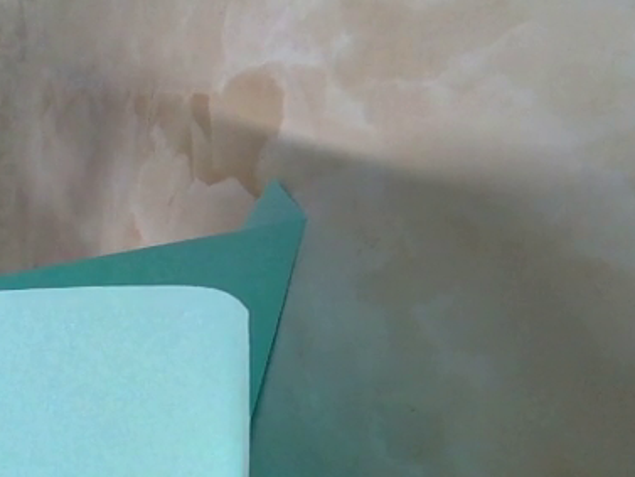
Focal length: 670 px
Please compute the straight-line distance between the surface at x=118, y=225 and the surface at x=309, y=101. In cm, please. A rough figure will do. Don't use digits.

Nine centimetres

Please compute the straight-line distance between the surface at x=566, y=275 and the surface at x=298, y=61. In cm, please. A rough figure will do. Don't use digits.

Seven centimetres

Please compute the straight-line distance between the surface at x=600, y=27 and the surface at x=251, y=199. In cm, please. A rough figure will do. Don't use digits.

Eight centimetres

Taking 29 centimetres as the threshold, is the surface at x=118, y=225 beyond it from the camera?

No

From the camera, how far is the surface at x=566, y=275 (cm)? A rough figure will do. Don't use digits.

Nine centimetres

